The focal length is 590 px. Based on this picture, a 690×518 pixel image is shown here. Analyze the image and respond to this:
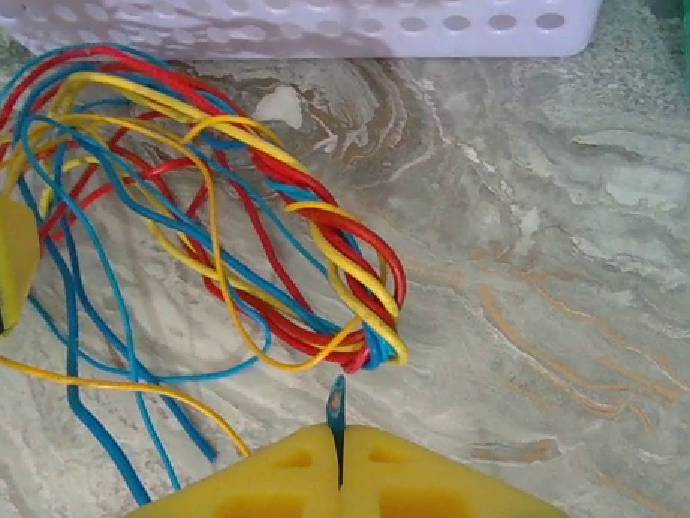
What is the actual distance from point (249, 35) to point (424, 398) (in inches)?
5.69

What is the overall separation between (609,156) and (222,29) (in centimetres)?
14.4

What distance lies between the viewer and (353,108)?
0.22 meters

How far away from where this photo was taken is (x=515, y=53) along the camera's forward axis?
0.671 feet

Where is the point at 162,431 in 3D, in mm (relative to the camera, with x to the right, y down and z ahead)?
(-62, 58, 197)

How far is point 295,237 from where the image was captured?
20.9 centimetres

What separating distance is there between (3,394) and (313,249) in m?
0.13

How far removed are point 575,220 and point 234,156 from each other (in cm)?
12.5

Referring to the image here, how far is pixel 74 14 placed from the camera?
21.8cm

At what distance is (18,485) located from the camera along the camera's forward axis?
203 millimetres

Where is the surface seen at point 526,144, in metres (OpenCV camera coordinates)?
(0.062, -0.039, 0.199)

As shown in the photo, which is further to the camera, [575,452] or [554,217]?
[554,217]

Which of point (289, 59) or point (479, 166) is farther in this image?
point (289, 59)

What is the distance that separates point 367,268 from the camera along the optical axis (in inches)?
6.13

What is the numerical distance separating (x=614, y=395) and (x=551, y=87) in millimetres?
105

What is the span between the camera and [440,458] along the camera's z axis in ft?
0.26

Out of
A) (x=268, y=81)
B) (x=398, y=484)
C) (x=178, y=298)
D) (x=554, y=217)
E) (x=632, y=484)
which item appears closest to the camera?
(x=398, y=484)

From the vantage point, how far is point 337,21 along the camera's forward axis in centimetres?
20.0

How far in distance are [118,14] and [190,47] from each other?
29mm

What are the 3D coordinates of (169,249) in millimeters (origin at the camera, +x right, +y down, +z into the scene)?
(-63, -4, 210)

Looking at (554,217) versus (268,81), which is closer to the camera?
(554,217)

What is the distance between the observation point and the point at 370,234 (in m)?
0.16

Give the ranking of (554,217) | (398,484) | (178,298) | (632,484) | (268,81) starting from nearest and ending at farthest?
(398,484)
(632,484)
(554,217)
(178,298)
(268,81)
